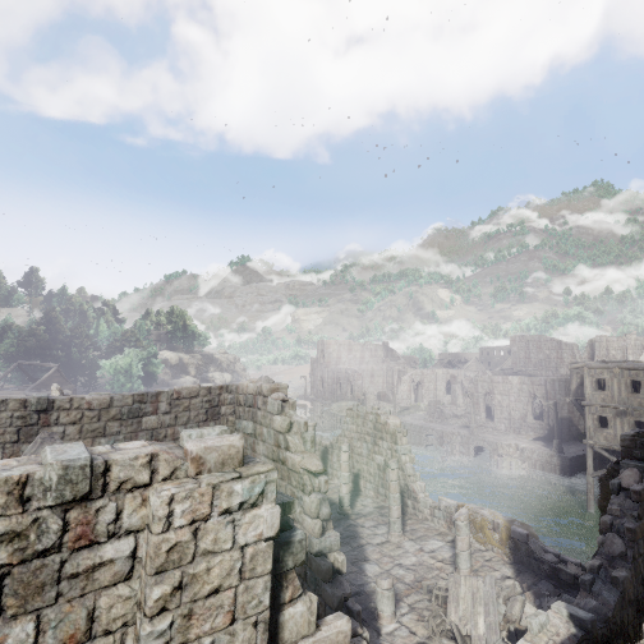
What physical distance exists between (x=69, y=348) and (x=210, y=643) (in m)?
85.8

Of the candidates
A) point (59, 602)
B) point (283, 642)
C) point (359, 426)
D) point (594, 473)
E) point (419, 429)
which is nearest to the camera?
point (59, 602)

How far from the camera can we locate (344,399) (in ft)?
261

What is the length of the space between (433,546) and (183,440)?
16.1 metres

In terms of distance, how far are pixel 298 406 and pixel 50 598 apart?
251ft

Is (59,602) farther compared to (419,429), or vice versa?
(419,429)

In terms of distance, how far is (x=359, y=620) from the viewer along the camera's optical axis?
9771 mm

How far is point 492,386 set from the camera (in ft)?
166

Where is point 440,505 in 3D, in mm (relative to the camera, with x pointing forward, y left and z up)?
(19444, -5645, -8523)

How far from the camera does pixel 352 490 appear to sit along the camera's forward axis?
2463cm

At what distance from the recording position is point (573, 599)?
40.6ft

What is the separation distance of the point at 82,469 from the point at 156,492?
27.4 inches

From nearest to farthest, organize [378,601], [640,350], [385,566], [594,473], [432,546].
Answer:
[378,601] < [385,566] < [432,546] < [594,473] < [640,350]

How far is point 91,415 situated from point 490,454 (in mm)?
42087

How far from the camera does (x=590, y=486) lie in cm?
2957

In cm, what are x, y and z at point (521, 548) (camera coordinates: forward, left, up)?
(1586, -779, -869)

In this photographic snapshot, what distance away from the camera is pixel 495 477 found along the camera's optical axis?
3771cm

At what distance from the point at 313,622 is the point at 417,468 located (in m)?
39.4

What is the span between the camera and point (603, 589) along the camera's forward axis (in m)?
9.97

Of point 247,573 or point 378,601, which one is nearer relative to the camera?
point 247,573

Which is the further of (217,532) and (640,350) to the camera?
(640,350)

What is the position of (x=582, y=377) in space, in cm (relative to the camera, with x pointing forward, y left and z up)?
(3282, -2182, -460)

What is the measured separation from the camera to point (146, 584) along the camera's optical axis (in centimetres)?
419
